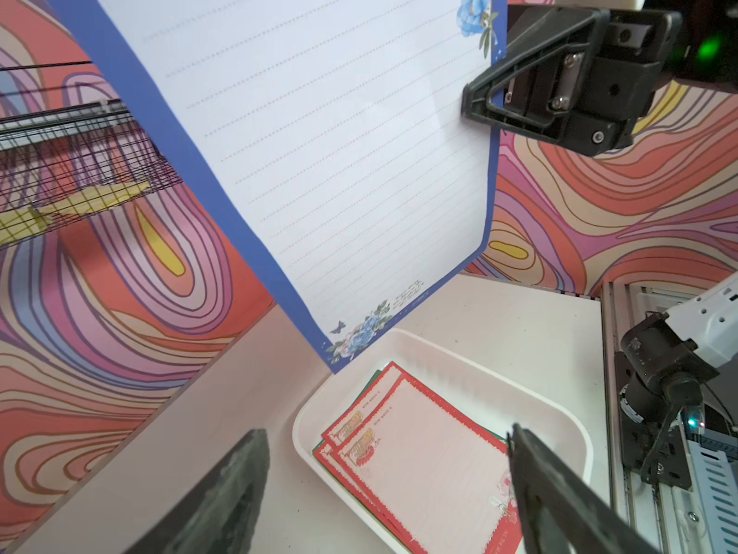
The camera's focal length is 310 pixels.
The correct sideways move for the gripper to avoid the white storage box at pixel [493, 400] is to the left.
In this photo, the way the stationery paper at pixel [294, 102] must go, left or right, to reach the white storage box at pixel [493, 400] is right.
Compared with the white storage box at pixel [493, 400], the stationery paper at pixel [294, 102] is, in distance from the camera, closer.
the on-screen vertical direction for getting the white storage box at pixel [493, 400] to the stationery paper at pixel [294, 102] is up
